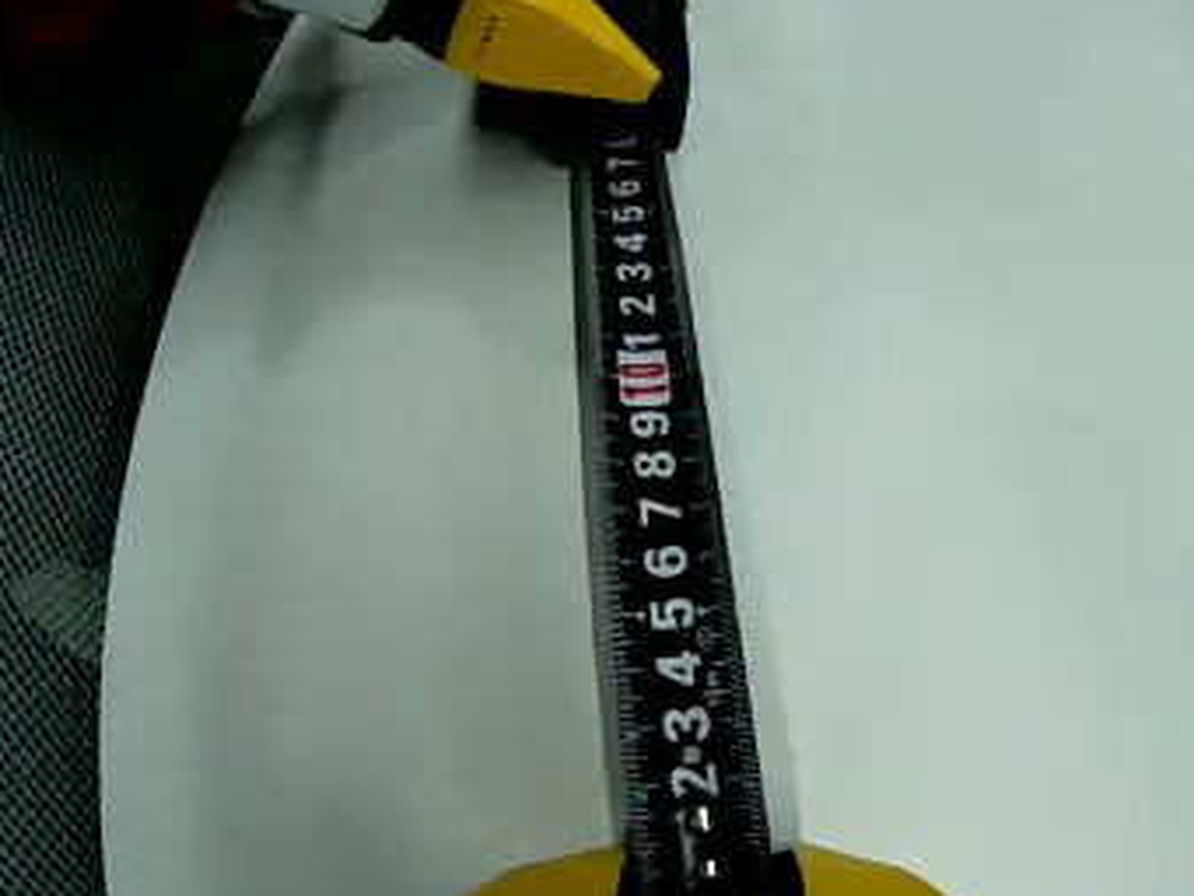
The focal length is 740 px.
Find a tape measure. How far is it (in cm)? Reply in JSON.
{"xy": [670, 635], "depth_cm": 12.3}
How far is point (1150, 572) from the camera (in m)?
0.143
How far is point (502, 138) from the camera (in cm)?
20.2
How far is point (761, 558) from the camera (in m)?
0.149
